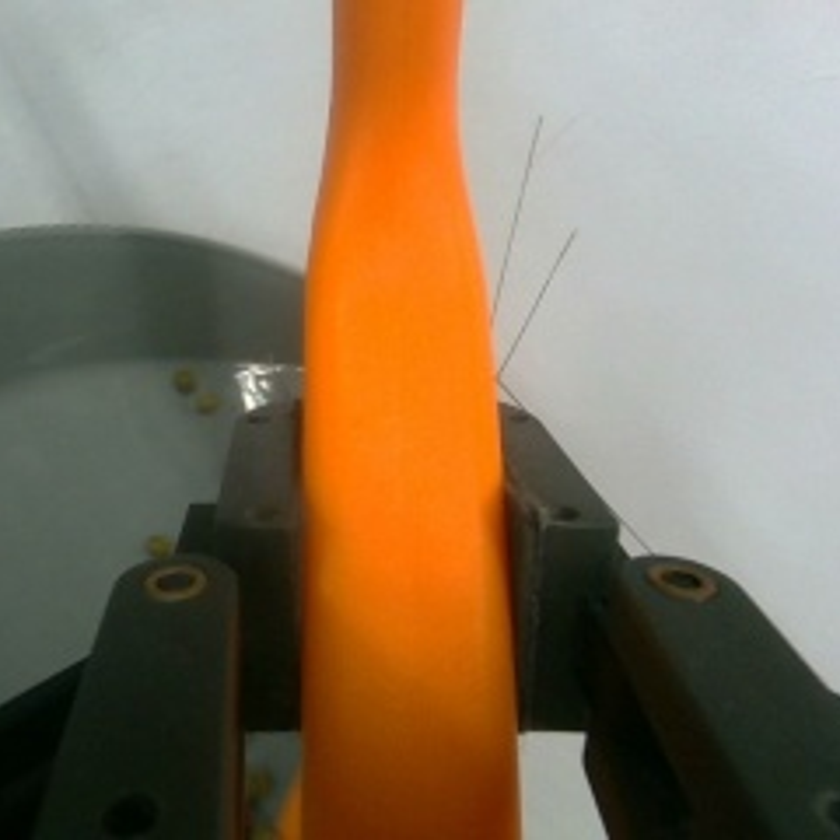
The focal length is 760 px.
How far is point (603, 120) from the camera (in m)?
0.23
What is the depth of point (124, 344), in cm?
19.2
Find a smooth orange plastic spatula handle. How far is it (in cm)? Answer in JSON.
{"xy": [411, 673], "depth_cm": 7.6}
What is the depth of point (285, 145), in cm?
22.6
